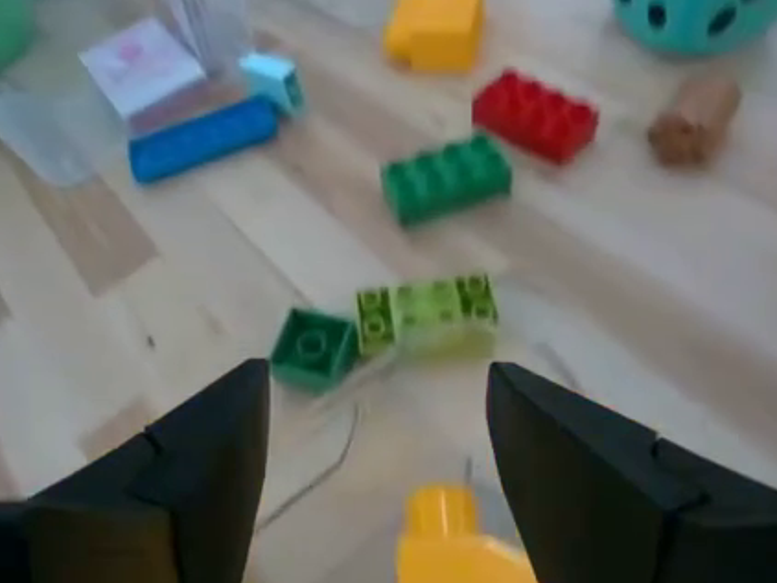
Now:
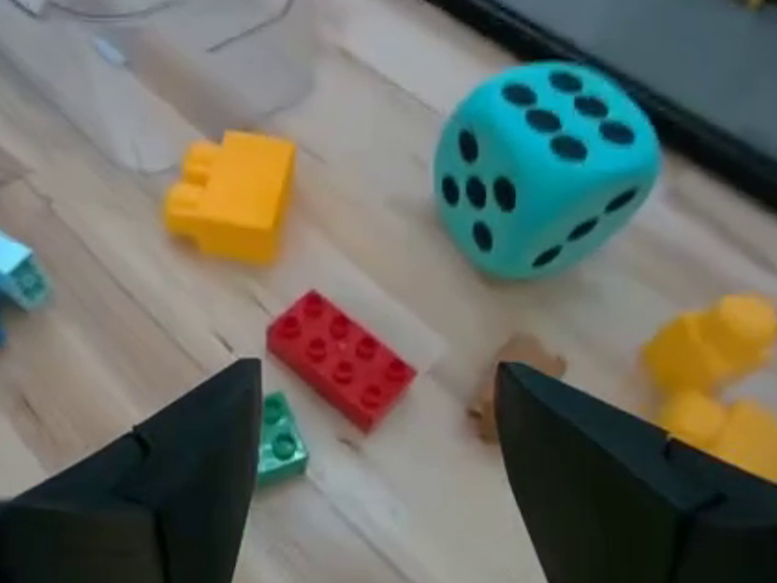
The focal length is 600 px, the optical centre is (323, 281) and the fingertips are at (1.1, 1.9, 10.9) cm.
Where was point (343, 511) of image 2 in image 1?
[540, 210]
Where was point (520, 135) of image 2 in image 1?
out of view
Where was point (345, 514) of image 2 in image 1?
[541, 212]
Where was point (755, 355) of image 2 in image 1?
out of view
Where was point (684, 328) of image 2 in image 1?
out of view
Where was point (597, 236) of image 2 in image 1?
out of view
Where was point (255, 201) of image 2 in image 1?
[454, 12]
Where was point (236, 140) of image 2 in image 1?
out of view
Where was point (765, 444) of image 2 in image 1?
out of view
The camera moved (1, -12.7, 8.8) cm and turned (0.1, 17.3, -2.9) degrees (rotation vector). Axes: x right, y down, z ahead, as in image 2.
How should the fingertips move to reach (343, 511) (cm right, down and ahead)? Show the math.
Match in image 1: (540, 210)
Lens distortion: small
Without the rotation = (540, 210) rotated by (-0.1, -17.3, 2.9) degrees = (353, 221)
Shift in y = 221 - 511 = -290 px
Pixels from centre = 221 - 281 = -60 px
Depth = (focal length * move down - pixels from centre * move ahead) / shift = (600 * (-12.7) - (-60) * 8.8) / (-290) = (-7620 - (-528)) / (-290) = -7092 / (-290) = 24.5 cm
Right of the camera = (x - centre x) * depth / focal length = (343 - 323) * 24.5 / 600 = 0.8 cm
Down from the camera = (y - centre y) * depth / focal length = (511 - 281) * 24.5 / 600 = 9.4 cm
Offset = (right, down, depth) - fingertips = (0.8, 9.4, 24.5) - (1.1, 1.9, 10.9) = (-0.3, 7.5, 13.6) cm
Would closing now pinch that exact spot? no
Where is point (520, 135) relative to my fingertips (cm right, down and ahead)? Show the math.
Match in image 1: out of view, so can't triangulate
Estimated depth ~ 27.2 cm
Right of the camera = (x - centre x) * depth / focal length = (520 - 323) * 27.2 / 600 = 8.9 cm
Down from the camera = (y - centre y) * depth / focal length = (135 - 281) * 27.2 / 600 = -6.6 cm
Offset = (right, down, depth) - fingertips = (8.9, -6.6, 27.2) - (1.1, 1.9, 10.9) = (7.8, -8.5, 16.3) cm
Would closing now pinch that exact spot? no
